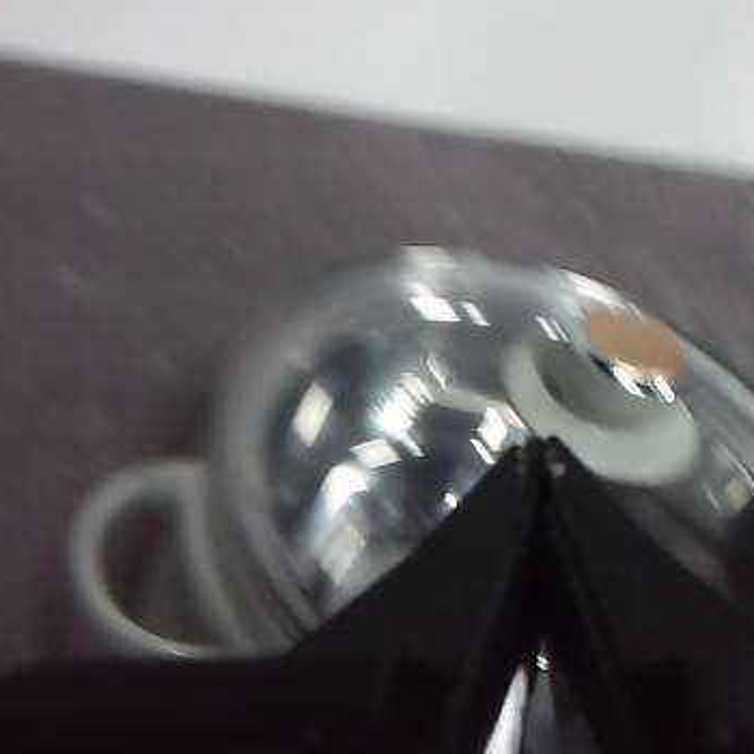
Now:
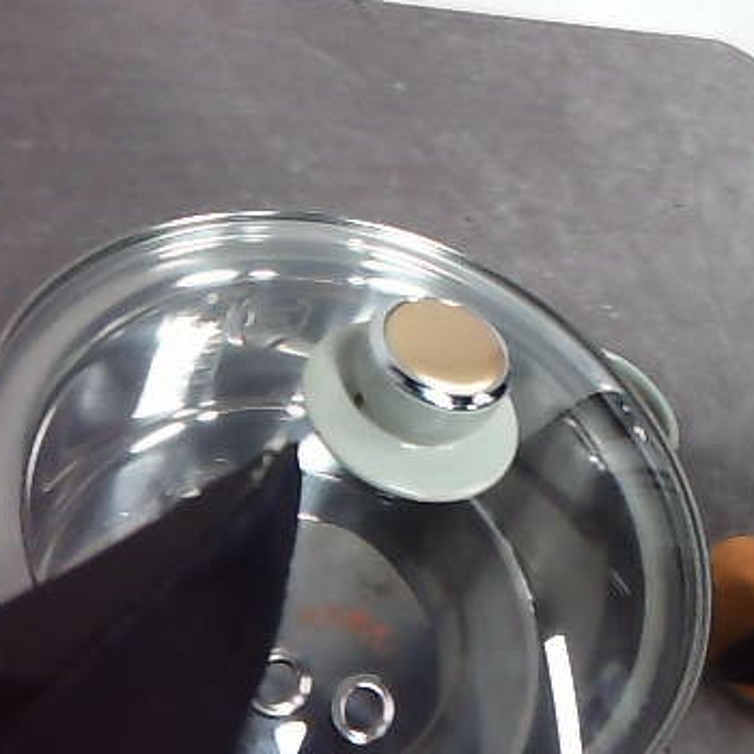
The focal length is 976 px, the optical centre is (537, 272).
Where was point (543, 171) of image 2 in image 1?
[720, 291]
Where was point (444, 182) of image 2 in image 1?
[626, 292]
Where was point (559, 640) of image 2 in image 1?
hidden
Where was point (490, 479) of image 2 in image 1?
[668, 467]
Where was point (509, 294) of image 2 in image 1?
[687, 349]
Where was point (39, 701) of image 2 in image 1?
on the gripper
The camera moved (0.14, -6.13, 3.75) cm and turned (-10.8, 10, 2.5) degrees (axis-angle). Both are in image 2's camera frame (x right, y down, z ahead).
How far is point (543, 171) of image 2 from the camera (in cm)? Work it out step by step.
Match in image 1: (720, 291)
Lens distortion: small
Without the rotation = (720, 291) rotated by (10.8, -10, -2.5) degrees = (545, 102)
Shift in y = 102 - 171 = -69 px
Pixels from centre = 102 - 272 = -170 px
Depth = (focal length · move down - pixels from centre · move ahead) / shift = (976 · (-6.13) - (-170) · 3.75) / (-69) = (-5982.88 - (-637.5)) / (-69) = -5345.38 / (-69) = 77.5 cm
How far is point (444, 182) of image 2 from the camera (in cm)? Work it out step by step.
Match in image 1: (626, 292)
Lens distortion: small
Without the rotation = (626, 292) rotated by (10.8, -10, -2.5) degrees = (452, 106)
Shift in y = 106 - 182 = -76 px
Pixels from centre = 106 - 272 = -166 px
Depth = (focal length · move down - pixels from centre · move ahead) / shift = (976 · (-6.13) - (-166) · 3.75) / (-76) = (-5982.88 - (-622.5)) / (-76) = -5360.38 / (-76) = 70.5 cm
